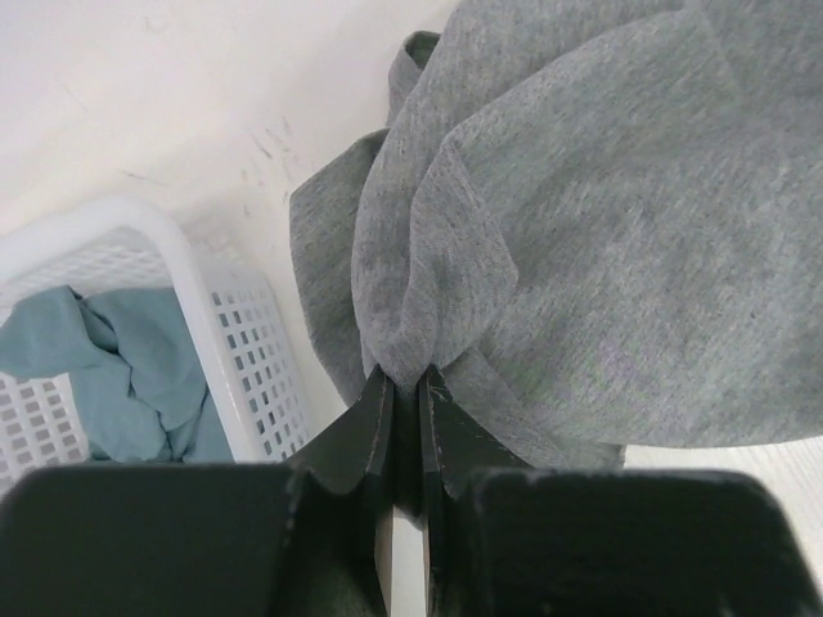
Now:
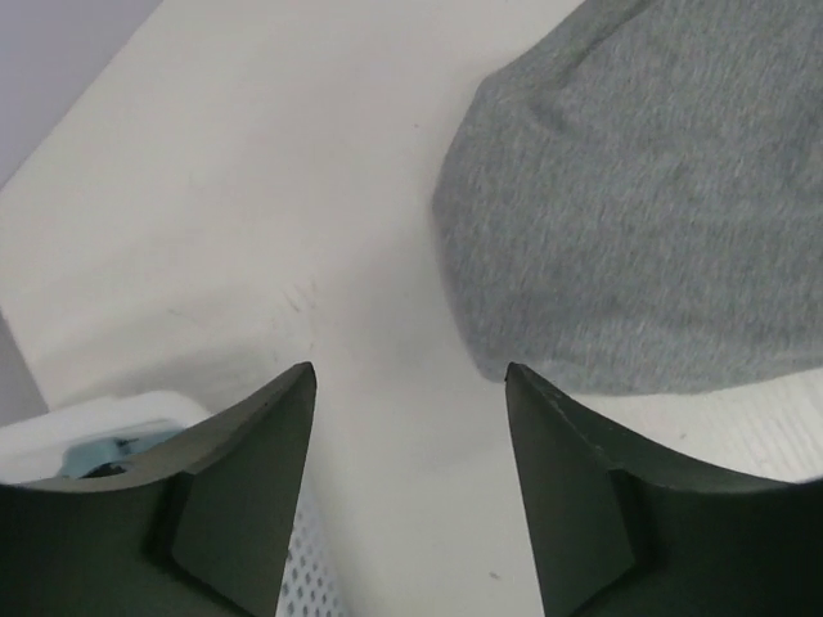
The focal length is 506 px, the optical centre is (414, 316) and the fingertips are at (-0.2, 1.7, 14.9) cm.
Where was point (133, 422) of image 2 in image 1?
[88, 238]
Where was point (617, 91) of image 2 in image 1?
out of view
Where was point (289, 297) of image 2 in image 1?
[260, 142]
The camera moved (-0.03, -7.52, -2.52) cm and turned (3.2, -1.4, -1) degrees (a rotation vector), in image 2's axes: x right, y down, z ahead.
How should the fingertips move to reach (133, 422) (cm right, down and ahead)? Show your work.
Match in image 1: (88, 238)
Lens distortion: small
With the camera's turn undone = (88, 238) rotated by (-3.2, 1.4, 1) degrees = (109, 262)
Parallax in y = 262 - 422 = -160 px
Pixels from centre = 262 - 316 = -54 px
Depth = (focal length · move down - pixels from centre · move ahead) / parallax = (506 · (-7.52) - (-54) · (-2.52)) / (-160) = (-3805.12 - 136.08) / (-160) = -3941.2 / (-160) = 24.6 cm
Right of the camera ≈ -13.8 cm
Down from the camera ≈ 5.2 cm
Offset = (right, down, depth) - fingertips = (-13.8, 5.2, 24.6) - (-0.2, 1.7, 14.9) = (-13.6, 3.5, 9.7) cm
Between the fingers? no
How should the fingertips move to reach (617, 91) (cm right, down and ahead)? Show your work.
Match in image 1: out of view, so can't triangulate
Depth ≈ 24.6 cm
Right of the camera = (x - centre x) · depth / focal length = (617 - 414) · 24.6 / 506 = 9.9 cm
Down from the camera = (y - centre y) · depth / focal length = (91 - 316) · 24.6 / 506 = -10.9 cm
Offset = (right, down, depth) - fingertips = (9.9, -10.9, 24.6) - (-0.2, 1.7, 14.9) = (10.1, -12.6, 9.7) cm
Between the fingers? no
